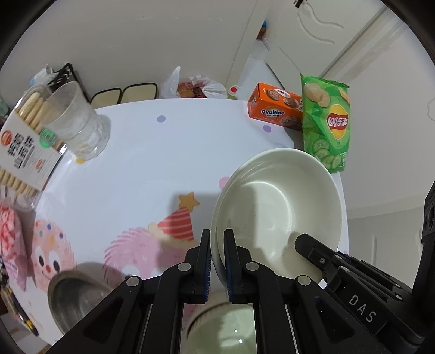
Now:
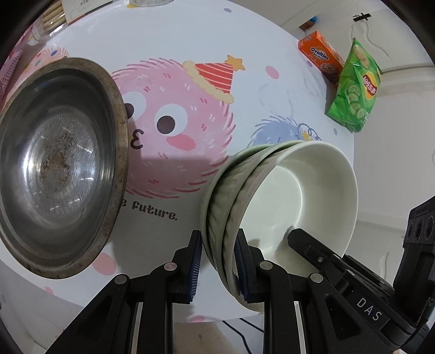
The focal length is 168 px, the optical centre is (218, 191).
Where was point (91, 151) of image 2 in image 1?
hidden
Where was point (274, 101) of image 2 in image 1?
hidden
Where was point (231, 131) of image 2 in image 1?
hidden
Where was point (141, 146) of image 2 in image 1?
hidden
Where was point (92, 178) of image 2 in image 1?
hidden
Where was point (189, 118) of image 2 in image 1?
hidden
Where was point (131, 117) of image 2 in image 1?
hidden
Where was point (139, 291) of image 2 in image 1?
on the gripper
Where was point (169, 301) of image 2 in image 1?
on the gripper
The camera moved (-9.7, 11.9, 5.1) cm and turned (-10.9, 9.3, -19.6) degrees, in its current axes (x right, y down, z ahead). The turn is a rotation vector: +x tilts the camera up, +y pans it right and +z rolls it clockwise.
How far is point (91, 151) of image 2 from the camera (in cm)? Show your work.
In image 1: hidden, so can't triangulate
Depth by eye ≈ 12.3 cm
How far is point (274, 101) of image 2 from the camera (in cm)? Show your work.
In image 1: hidden, so can't triangulate
Depth by eye ≈ 19.9 cm
